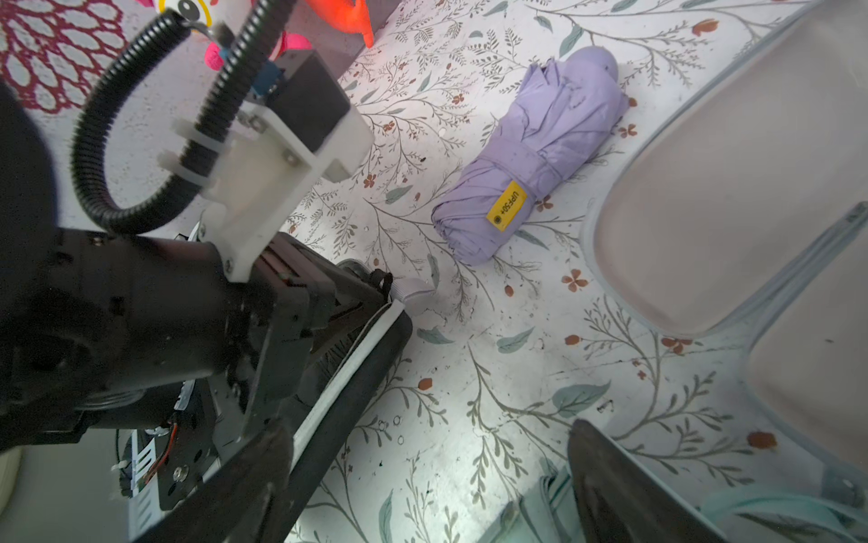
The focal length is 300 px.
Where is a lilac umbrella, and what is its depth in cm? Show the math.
Position in the image: (565, 111)
Edges: (460, 261), (604, 49)
Span in the image = √((604 - 460)² + (261 - 49)²) = 256 px
Actual span ≈ 16.8 cm
Distance from the camera = focal length · actual span / span in the image = 300 · 16.8 / 256 = 19.7 cm
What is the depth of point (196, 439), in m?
0.28
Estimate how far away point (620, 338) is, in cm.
17.2
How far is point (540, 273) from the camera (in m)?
0.21
